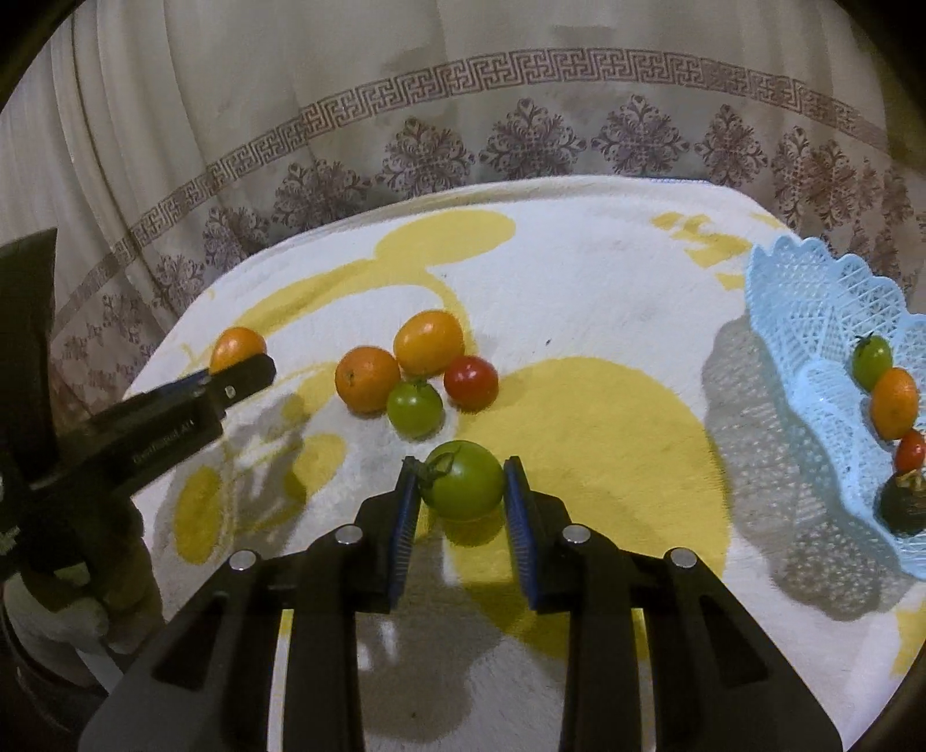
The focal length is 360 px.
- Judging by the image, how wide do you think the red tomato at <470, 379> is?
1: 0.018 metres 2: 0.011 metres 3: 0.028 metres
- 3
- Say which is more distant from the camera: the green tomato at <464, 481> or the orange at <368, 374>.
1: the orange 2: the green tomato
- 1
